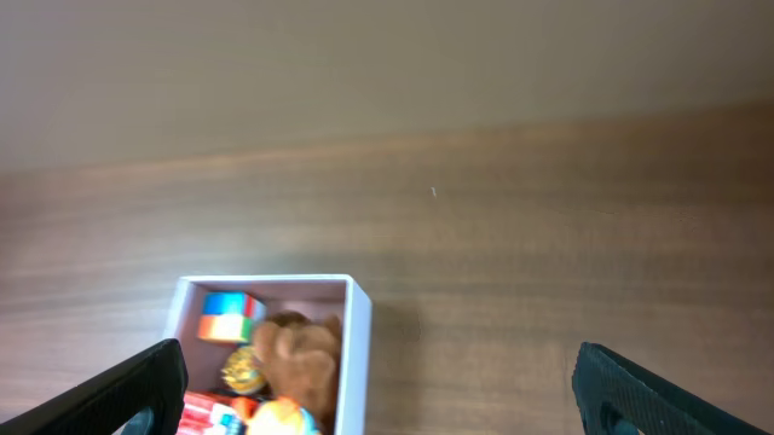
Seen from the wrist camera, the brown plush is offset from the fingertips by 8 cm to the left.
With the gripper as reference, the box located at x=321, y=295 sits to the left.
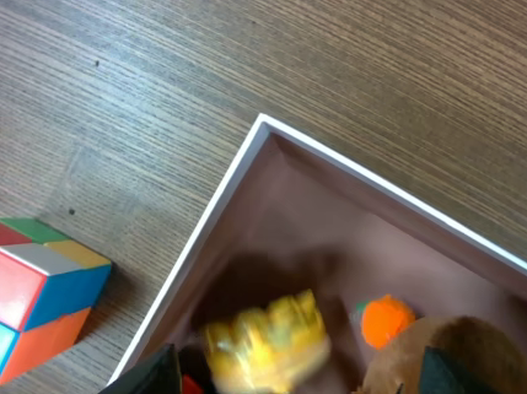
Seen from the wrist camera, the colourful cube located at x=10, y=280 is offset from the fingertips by 11 cm to the left.
